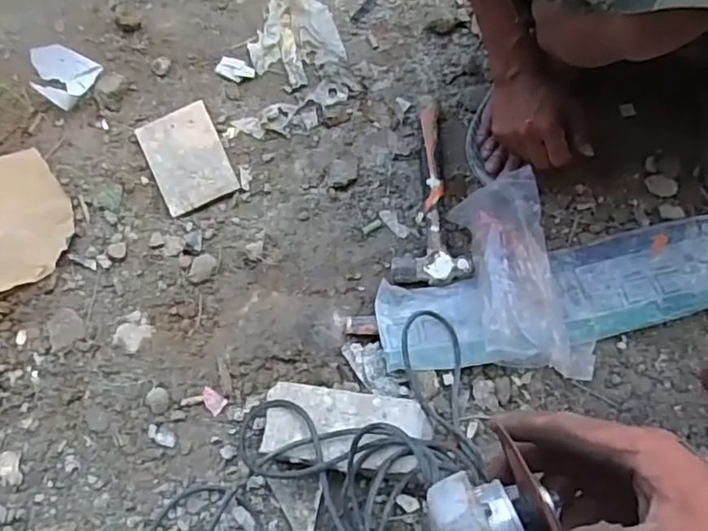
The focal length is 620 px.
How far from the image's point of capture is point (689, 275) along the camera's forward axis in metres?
0.70

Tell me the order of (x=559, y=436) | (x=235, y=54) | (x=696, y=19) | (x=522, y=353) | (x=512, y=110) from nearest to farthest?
(x=559, y=436) < (x=696, y=19) < (x=522, y=353) < (x=512, y=110) < (x=235, y=54)

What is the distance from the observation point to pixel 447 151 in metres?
0.81

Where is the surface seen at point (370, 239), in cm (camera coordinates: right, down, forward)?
(2.1, -3.2, 77.1)

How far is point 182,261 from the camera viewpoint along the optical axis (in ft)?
2.53

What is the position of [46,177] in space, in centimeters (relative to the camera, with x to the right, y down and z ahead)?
(-40.6, -11.7, 81.3)

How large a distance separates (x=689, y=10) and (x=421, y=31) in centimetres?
54.4

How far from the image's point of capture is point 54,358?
730 millimetres

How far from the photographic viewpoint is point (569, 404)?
674 mm

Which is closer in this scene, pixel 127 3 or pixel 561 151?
pixel 561 151

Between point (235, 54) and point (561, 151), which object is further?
point (235, 54)

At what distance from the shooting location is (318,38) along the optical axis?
2.828 ft

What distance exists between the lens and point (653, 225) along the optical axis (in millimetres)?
742

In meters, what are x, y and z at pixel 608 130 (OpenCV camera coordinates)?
(0.329, -0.175, 0.797)

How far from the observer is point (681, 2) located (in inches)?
14.77

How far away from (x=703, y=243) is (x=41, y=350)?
795 millimetres

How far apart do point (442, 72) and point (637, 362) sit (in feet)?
1.50

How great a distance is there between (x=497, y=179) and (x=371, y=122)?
19.4cm

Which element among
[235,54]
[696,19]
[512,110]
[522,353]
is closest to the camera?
[696,19]

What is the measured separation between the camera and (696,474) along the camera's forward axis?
299 millimetres

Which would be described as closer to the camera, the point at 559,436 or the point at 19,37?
the point at 559,436

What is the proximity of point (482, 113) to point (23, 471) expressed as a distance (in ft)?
2.24

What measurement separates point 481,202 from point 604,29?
319 mm
